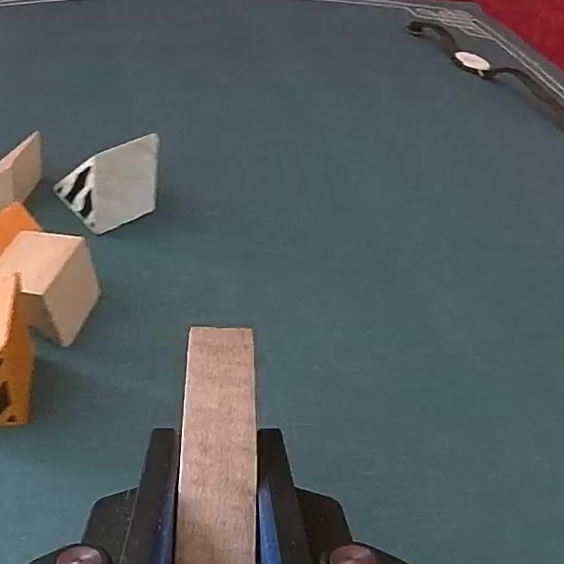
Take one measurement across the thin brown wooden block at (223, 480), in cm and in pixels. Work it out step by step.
Physical size ≈ 1.3 cm
Opposite edges: (178, 479), (256, 481)
Size in pixels = sqrt((256 - 178)^2 + (481 - 479)^2) = 78 px
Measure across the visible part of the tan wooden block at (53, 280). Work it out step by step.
Physical size ≈ 3.8 cm
Opposite edges: (10, 244), (90, 310)
Size in pixels = sqrt((90 - 10)^2 + (310 - 244)^2) = 104 px
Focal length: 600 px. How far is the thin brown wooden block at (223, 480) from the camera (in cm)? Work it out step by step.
Distance = focal length * physical size / size in pixels = 600 * 1.3 / 78 = 10.0 cm
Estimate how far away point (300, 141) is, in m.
0.316
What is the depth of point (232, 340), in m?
0.120
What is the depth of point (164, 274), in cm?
23.5
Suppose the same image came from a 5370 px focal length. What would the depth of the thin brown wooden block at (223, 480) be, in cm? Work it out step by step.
Distance = focal length * physical size / size in pixels = 5370 * 1.3 / 78 = 89.5 cm
